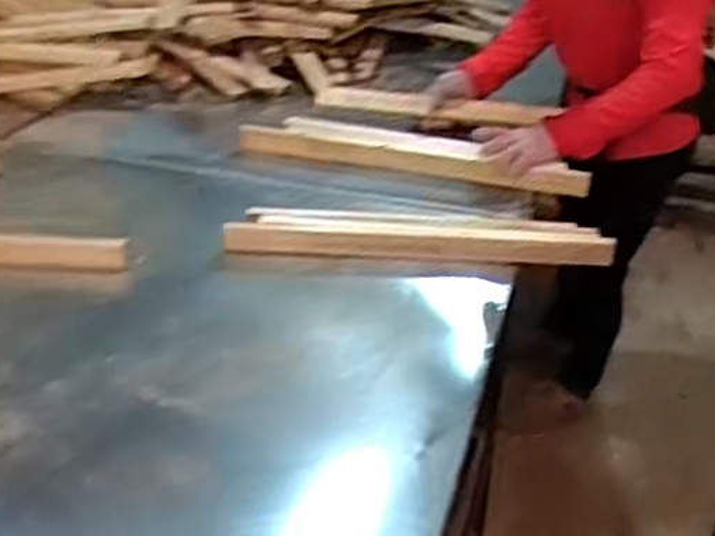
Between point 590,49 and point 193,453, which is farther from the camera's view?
point 590,49

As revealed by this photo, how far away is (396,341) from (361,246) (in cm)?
19.1

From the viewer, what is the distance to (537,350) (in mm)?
2064

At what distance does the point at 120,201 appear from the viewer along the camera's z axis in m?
1.482

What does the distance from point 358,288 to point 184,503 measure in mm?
483

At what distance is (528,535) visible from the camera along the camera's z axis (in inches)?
78.65

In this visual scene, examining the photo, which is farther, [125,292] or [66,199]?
[66,199]

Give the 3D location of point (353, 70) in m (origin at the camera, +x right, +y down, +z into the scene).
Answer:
(-0.009, -0.411, 1.925)

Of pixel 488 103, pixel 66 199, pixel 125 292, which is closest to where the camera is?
pixel 125 292

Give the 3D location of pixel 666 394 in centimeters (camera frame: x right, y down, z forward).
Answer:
(74.0, 30.5, 219.5)

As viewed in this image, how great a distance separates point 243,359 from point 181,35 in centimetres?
90.0

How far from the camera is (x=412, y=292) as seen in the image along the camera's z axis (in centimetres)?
133.0

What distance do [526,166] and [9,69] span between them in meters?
0.981

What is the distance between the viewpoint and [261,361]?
116.3 centimetres

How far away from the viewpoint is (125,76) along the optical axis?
169.8cm

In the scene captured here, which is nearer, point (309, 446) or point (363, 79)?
point (309, 446)

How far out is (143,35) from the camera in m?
1.812

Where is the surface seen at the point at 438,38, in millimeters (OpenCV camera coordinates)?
(199, -561, 2250)

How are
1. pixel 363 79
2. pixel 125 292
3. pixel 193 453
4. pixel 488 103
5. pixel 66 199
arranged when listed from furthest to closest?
pixel 363 79, pixel 488 103, pixel 66 199, pixel 125 292, pixel 193 453

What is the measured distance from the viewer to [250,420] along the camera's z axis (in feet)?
3.468

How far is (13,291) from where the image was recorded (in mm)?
1231

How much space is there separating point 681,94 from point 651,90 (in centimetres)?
7.5

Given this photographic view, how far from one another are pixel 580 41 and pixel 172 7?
0.794 m
